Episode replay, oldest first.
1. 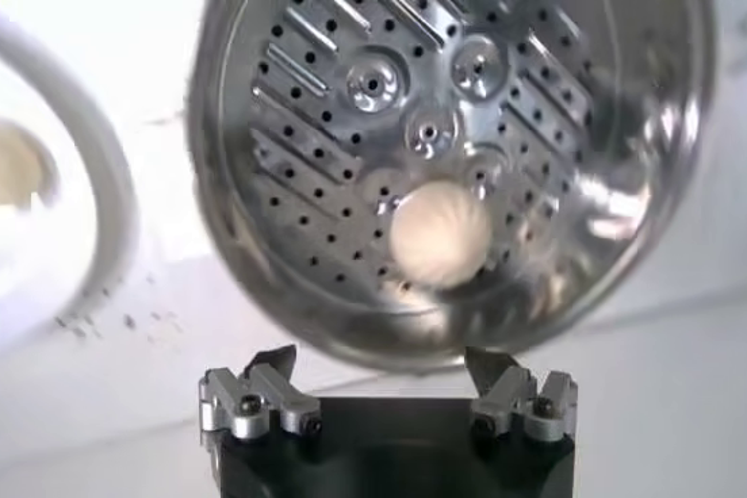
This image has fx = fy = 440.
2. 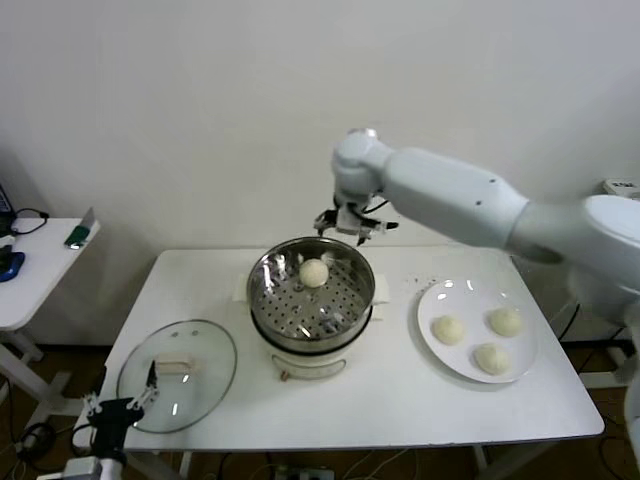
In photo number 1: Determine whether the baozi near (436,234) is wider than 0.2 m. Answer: nope
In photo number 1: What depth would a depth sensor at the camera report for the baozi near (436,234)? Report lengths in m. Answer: 0.31 m
